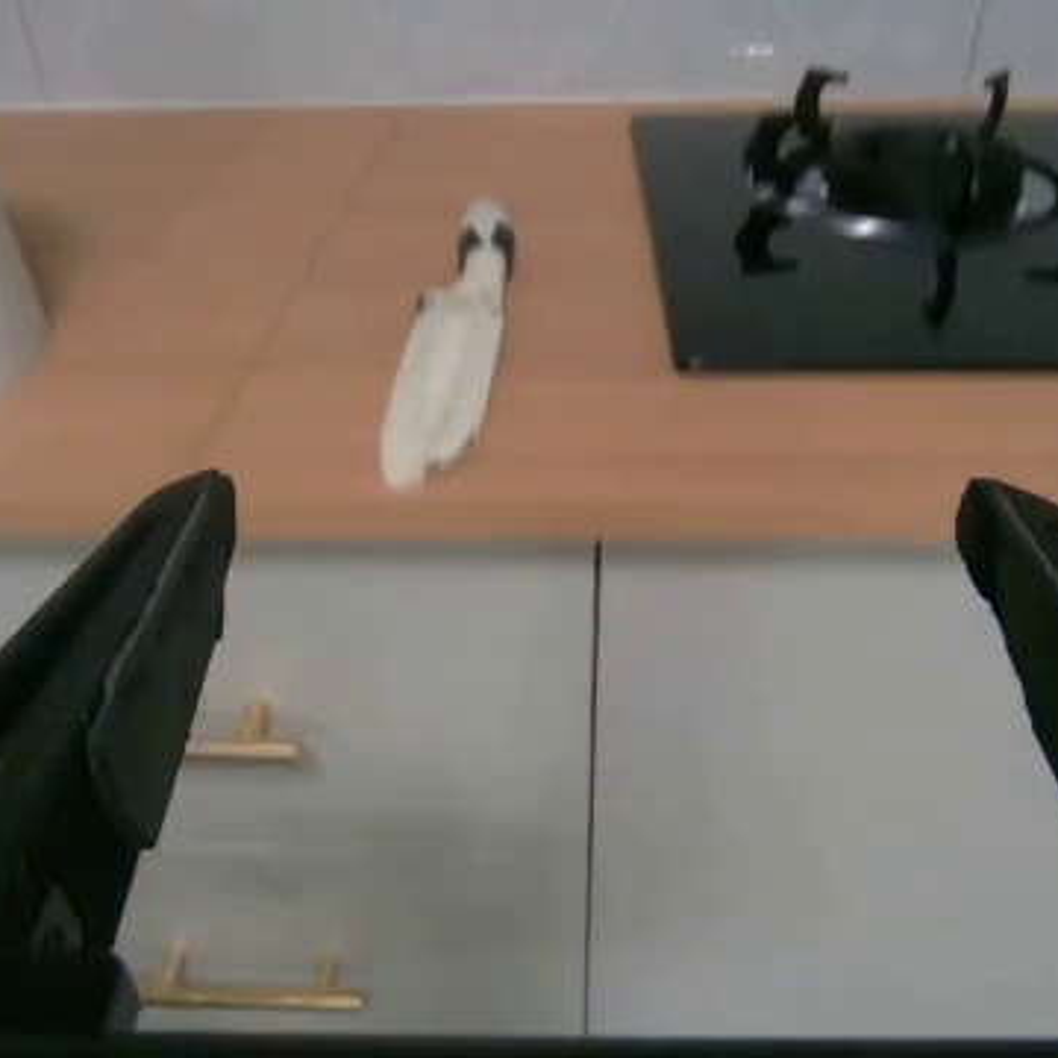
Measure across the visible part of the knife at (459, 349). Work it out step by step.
Physical size ≈ 4.2 cm
Edge pixels: (408, 335), (498, 361)
Size in pixels = √((498 − 408)² + (361 − 335)²) = 94 px
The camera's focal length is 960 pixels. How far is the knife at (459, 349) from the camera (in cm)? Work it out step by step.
Depth = focal length × physical size / size in pixels = 960 × 4.2 / 94 = 42.9 cm
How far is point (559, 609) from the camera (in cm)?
41.5
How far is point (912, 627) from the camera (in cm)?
41.6
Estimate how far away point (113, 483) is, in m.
0.360
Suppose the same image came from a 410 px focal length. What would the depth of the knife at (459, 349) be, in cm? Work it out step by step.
Depth = focal length × physical size / size in pixels = 410 × 4.2 / 94 = 18.3 cm
